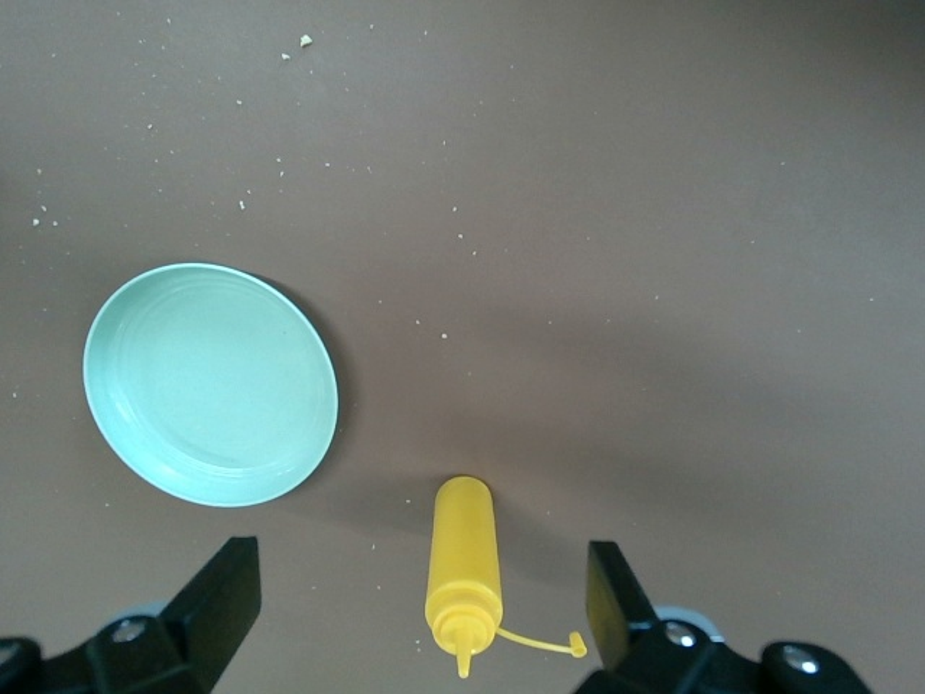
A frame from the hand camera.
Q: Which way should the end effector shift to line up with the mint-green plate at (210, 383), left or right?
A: Should be left.
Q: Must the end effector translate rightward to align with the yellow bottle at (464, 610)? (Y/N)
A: Y
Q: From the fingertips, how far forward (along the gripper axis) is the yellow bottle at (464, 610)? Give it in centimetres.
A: Looks like 15 centimetres.
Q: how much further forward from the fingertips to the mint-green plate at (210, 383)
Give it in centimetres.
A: It's 29 centimetres.
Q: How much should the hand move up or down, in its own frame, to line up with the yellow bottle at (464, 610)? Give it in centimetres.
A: It's 11 centimetres down in the gripper's frame.
